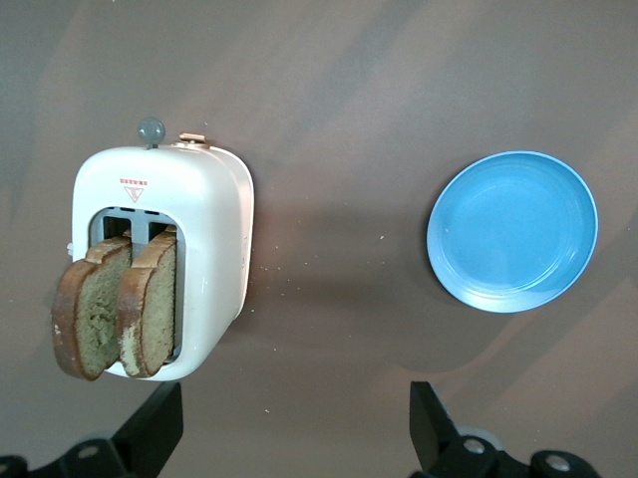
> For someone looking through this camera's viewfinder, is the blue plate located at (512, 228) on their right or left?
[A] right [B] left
A
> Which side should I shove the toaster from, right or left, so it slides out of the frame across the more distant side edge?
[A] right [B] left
B
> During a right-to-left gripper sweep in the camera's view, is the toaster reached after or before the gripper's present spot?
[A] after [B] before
A
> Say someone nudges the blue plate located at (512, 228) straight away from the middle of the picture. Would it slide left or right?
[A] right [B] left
A
